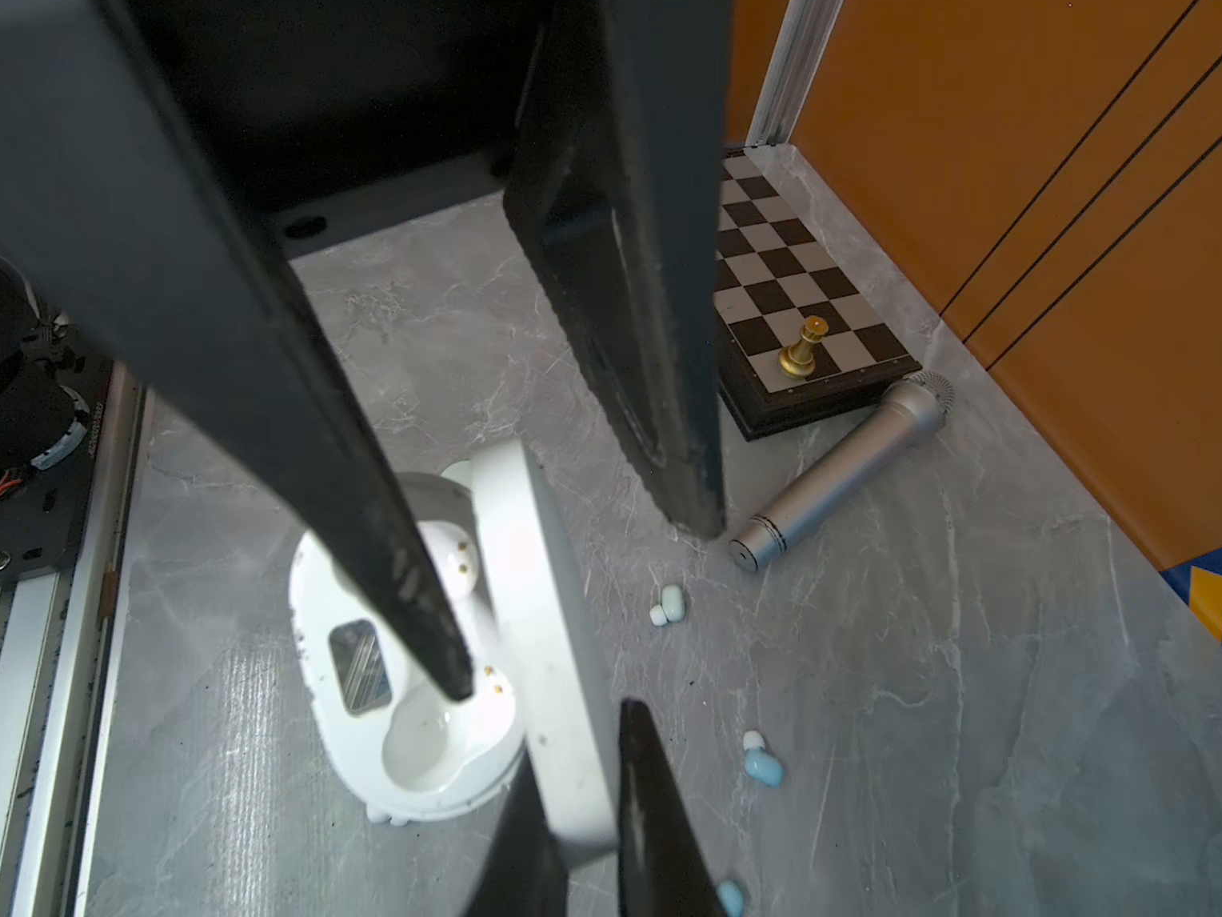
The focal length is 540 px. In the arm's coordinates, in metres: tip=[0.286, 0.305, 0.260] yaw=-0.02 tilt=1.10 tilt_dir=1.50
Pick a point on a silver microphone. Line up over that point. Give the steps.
Silver microphone: pixel (918, 398)
Spot straight below the gripper: (588, 728)
Gap right in the image: about 0.282 m
Gap up in the image: about 0.245 m
Image right, in the arm's axes = (cos(yaw), sin(yaw)) = (cos(-0.02), sin(-0.02)) = (1.000, -0.020)
Image up, in the arm's axes = (-sin(yaw), cos(yaw)) = (0.020, 1.000)
Move = gap right * image right + gap up * image up = 0.282 * (1.000, -0.020) + 0.245 * (0.020, 1.000) = (0.287, 0.239) m
Goal = tip + move = (0.286, 0.305) + (0.287, 0.239) = (0.573, 0.544) m
Distance to move = sqrt(0.287^2 + 0.239^2) = 0.373 m
Already lined up (within 0.02 m)? 0.373 >= 0.02, so no
